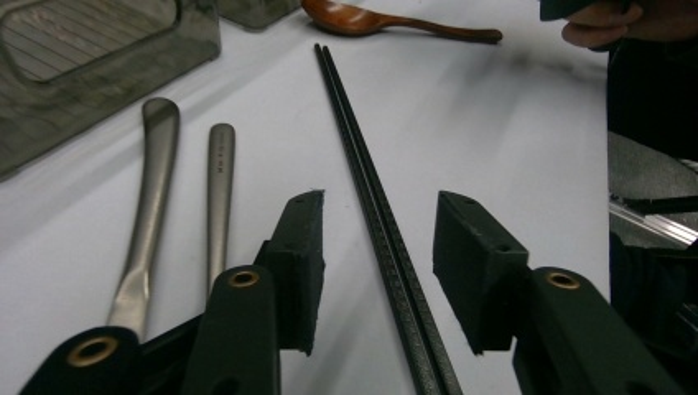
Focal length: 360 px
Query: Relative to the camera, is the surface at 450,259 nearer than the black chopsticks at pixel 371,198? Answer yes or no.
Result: Yes.
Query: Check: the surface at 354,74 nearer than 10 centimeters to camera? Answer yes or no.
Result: No.
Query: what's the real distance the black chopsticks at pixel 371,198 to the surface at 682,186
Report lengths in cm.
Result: Approx. 159.2 centimeters.
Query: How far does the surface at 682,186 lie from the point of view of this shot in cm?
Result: Approx. 125.8 centimeters.
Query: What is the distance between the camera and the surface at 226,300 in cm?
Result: Approx. 6.3 centimeters.
